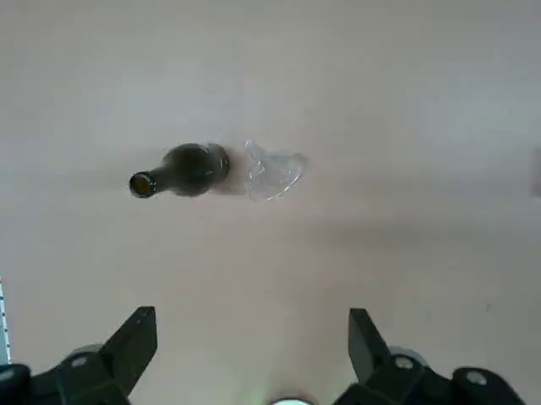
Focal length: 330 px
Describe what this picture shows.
A dark glass bottle and a clear, crumpled-looking piece of plastic or glass sit on a pale surface, with two black gripper fingers at the bottom of the view.
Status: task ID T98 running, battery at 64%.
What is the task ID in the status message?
T98
Which sits closer to the camera, the point at (x=359, y=346) or the point at (x=258, y=141), in this frame? Reply in plain English.
The point at (x=359, y=346) is closer.
What's the distance to the dark bottle at (x=181, y=171) from the camera position? I need it in millimeters. Reply in plain English.
About 456 mm.
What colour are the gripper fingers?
The gripper fingers are black.
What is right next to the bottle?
A clear, see-through object
Using depth, how far is the dark bottle at (x=181, y=171) from the point at (x=181, y=391)? I need it in millimeters. Reply in plain English.
Best guess: 559 mm.
What depth does the camera see the point at (x=275, y=27) at? I need it in millimeters. Reply in plain English.
580 mm from the camera.
